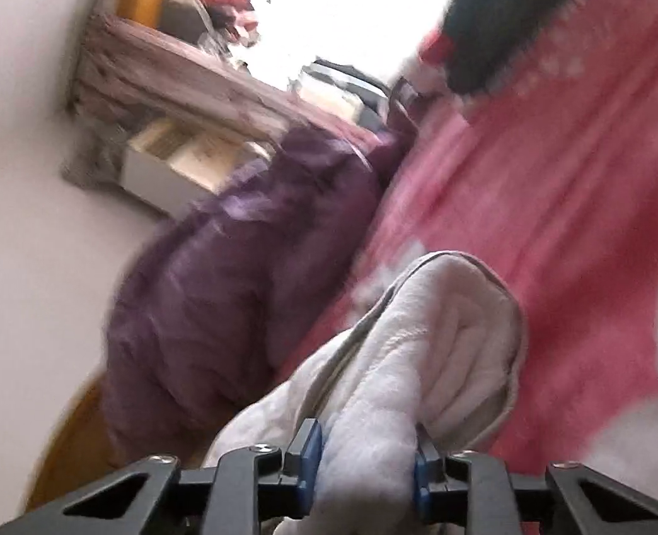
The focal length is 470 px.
1. I wonder if the purple garment at (216, 285) is further away from the camera than the spot at pixel (570, 205). Answer yes or no.
Yes
2. I wonder if the spot at pixel (416, 110) is further away from the camera than the pink bedspread at (589, 180). Answer yes or no.
Yes
3. I wonder if the spot at pixel (63, 120) is further away from the camera than the spot at pixel (102, 242). Answer yes or no.
Yes
4. Tell me how far into the scene the spot at pixel (158, 133) sits, measured from the camera. No need to be exact.
The camera is 2.4 m from the spot at pixel (158, 133).
